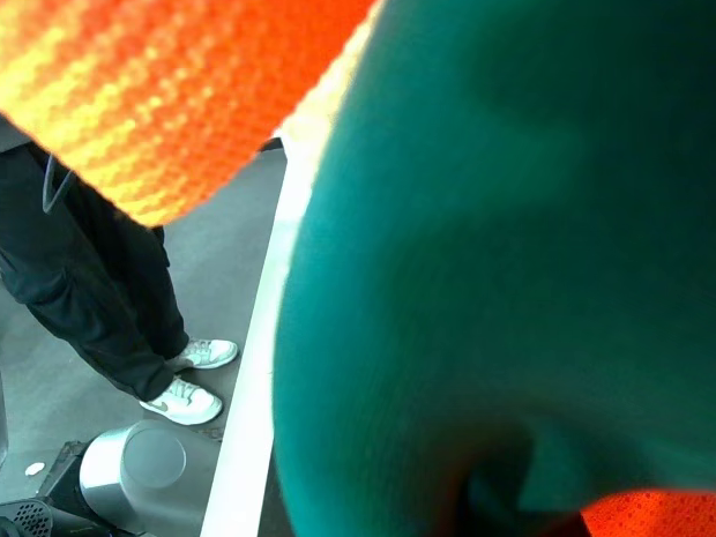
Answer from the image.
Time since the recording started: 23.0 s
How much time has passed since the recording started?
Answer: 23.0 s
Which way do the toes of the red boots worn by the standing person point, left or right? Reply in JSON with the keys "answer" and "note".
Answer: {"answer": "right", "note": "The person is wearing white sneakers, not red boots."}
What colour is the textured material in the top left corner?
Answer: Orange
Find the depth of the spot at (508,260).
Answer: 6.1cm
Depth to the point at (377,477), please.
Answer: 6.3cm
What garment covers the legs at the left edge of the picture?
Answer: Dark trousers
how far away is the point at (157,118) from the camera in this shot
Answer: 7.0cm
